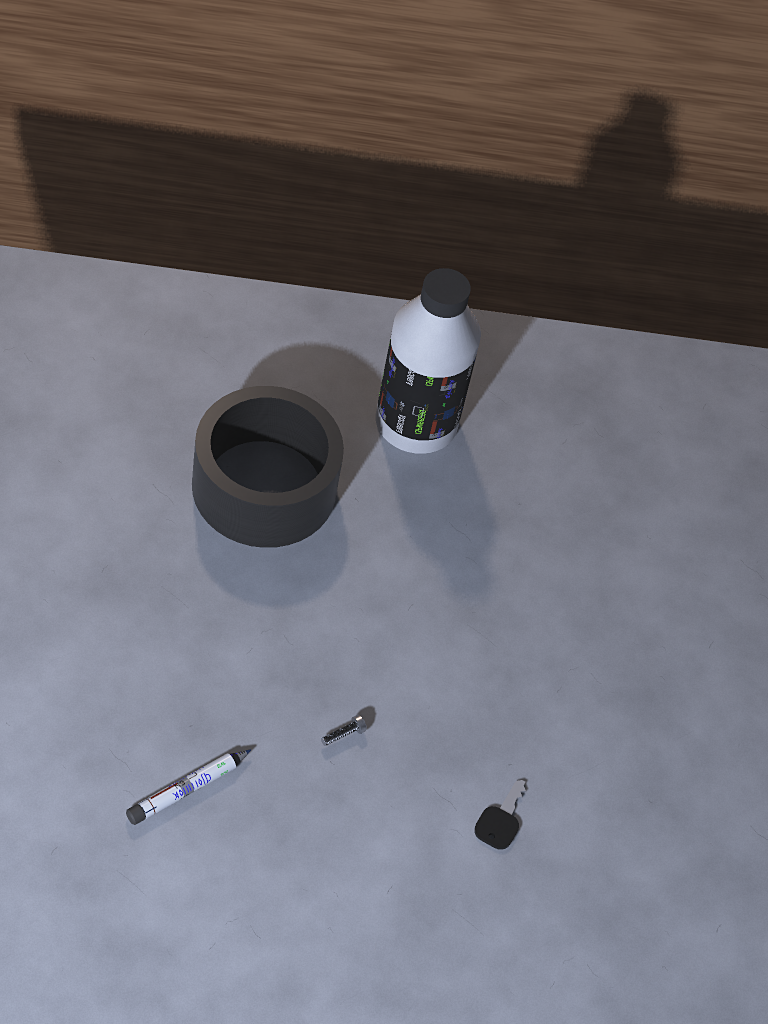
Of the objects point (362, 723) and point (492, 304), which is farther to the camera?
point (492, 304)

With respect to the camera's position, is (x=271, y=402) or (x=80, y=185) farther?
(x=80, y=185)

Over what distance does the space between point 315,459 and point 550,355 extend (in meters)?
0.200

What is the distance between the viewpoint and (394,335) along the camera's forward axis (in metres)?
1.314

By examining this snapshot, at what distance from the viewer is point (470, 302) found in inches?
76.38

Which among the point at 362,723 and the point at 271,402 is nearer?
the point at 362,723

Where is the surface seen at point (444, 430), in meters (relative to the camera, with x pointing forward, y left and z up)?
(1.369, -0.040, 0.055)

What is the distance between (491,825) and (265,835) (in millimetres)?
136

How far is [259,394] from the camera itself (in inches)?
52.51

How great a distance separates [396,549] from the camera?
1336mm

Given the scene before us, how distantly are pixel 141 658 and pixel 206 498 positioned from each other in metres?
0.115

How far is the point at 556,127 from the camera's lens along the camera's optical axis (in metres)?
1.748

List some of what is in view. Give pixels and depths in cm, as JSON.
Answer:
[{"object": "key", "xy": [500, 820], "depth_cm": 123.0}]

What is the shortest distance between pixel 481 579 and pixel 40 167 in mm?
716

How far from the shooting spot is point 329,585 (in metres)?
1.314

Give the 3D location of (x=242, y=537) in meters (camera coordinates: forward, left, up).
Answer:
(1.318, 0.091, -0.016)

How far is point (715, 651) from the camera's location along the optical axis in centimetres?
132.2

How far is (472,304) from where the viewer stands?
1.942 metres
